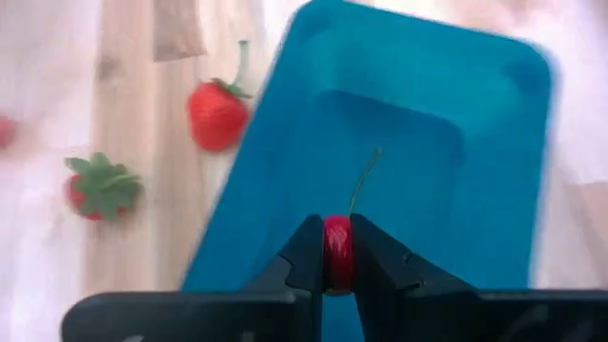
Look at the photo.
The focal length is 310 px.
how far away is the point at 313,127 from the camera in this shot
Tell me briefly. About 20.7 cm.
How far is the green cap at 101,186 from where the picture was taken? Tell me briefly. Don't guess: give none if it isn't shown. Looks like 17.6 cm.
